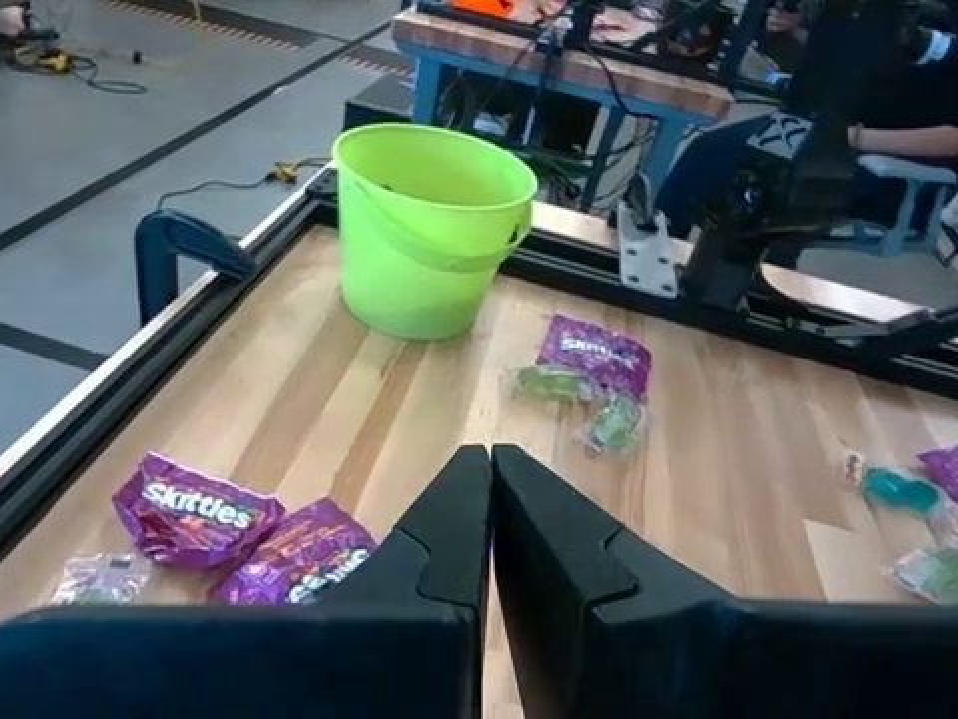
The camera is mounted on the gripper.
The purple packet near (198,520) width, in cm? 7.3 cm
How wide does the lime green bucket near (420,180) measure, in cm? 12.7 cm
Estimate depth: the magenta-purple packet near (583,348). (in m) 0.504 m
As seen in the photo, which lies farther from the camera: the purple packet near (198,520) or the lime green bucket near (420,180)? the lime green bucket
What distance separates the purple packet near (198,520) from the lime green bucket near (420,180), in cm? 32.9 cm
